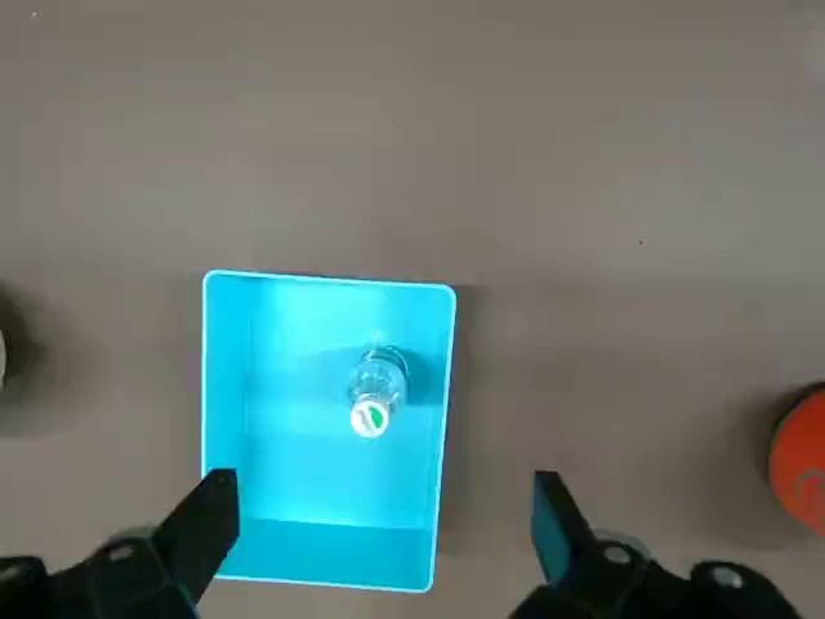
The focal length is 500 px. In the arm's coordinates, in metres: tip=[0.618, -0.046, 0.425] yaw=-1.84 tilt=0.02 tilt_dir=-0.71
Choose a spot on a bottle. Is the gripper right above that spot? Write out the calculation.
Bottle: at (379, 374)
Where the gripper would land: (410, 320)
Offset right in the picture: about -0.032 m
Offset up in the picture: about -0.051 m
Picture right, in the arm's axes = (cos(yaw), sin(yaw)) = (cos(-1.84), sin(-1.84)) = (-0.266, -0.964)
Picture up, in the arm's axes = (-sin(yaw), cos(yaw)) = (0.964, -0.266)
Move = offset right * picture right + offset up * picture up = -0.032 * (-0.266, -0.964) + (-0.051) * (0.964, -0.266) = (-0.041, 0.044) m
New position = tip + move = (0.618, -0.046) + (-0.041, 0.044) = (0.577, -0.002) m
Length of the move = sqrt((-0.041)^2 + 0.044^2) = 0.060 m
Lined up (within 0.02 m)? 0.060 >= 0.02, so no
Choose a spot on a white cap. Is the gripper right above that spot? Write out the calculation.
White cap: at (370, 413)
Where the gripper would land: (410, 320)
Offset right in the picture: about -0.031 m
Offset up in the picture: about -0.059 m
Picture right, in the arm's axes = (cos(yaw), sin(yaw)) = (cos(-1.84), sin(-1.84)) = (-0.266, -0.964)
Picture up, in the arm's axes = (-sin(yaw), cos(yaw)) = (0.964, -0.266)
Move = offset right * picture right + offset up * picture up = -0.031 * (-0.266, -0.964) + (-0.059) * (0.964, -0.266) = (-0.049, 0.046) m
New position = tip + move = (0.618, -0.046) + (-0.049, 0.046) = (0.569, 0.000) m
Length of the move = sqrt((-0.049)^2 + 0.046^2) = 0.067 m
Lined up (within 0.02 m)? 0.067 >= 0.02, so no
